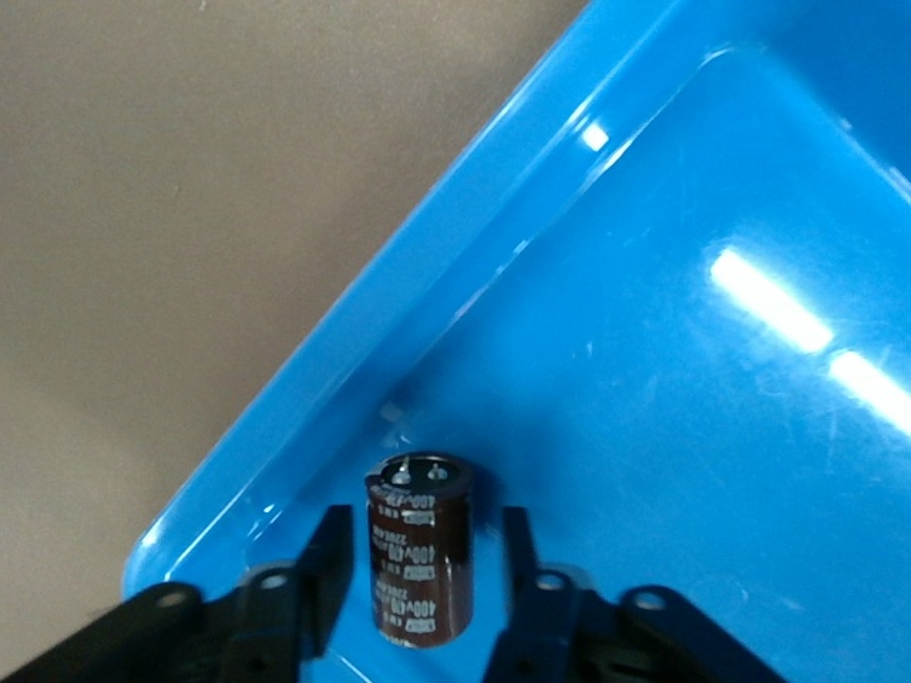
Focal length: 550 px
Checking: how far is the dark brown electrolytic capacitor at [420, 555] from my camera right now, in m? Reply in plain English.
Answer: The range from the camera to the dark brown electrolytic capacitor at [420, 555] is 0.127 metres.
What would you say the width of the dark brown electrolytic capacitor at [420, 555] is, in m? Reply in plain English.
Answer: The breadth of the dark brown electrolytic capacitor at [420, 555] is about 0.024 metres.
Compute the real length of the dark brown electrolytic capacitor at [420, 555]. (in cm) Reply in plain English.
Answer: A ruler laid along the dark brown electrolytic capacitor at [420, 555] would read about 4.6 centimetres.
